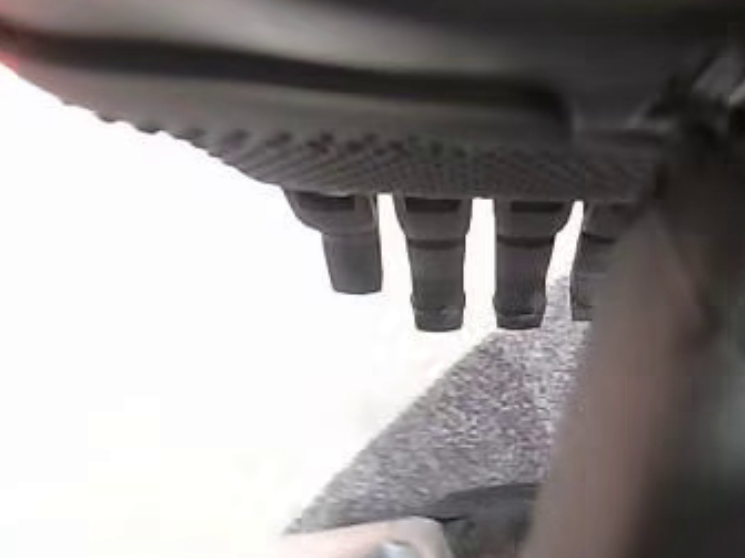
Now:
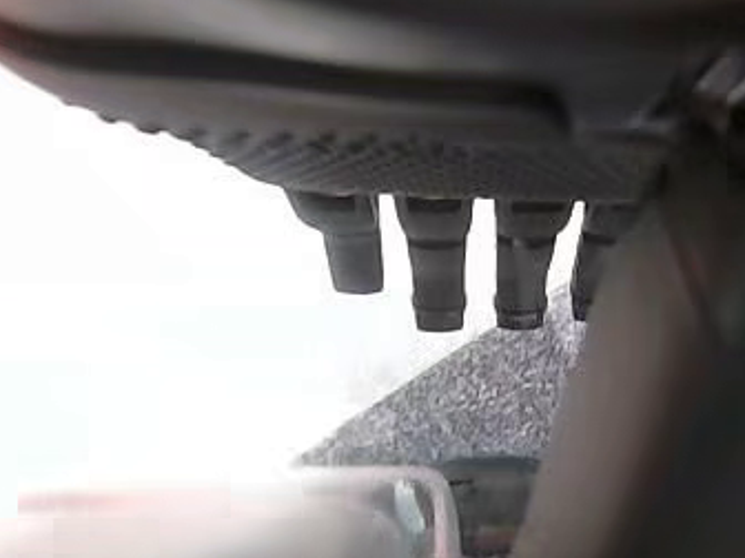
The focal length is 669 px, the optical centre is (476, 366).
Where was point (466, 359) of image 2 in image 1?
[441, 394]
